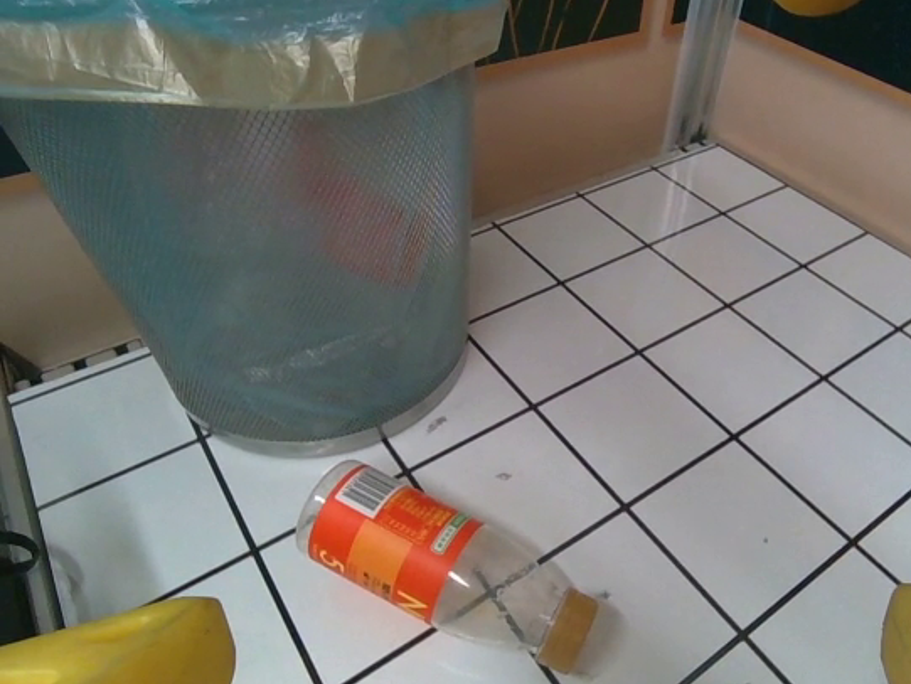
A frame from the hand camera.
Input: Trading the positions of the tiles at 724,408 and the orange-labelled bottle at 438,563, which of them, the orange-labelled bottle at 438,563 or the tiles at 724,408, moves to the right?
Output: the orange-labelled bottle
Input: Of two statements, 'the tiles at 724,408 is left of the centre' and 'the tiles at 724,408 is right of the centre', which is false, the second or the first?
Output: the first
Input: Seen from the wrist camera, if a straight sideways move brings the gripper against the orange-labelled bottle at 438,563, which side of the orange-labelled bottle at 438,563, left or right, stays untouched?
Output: left
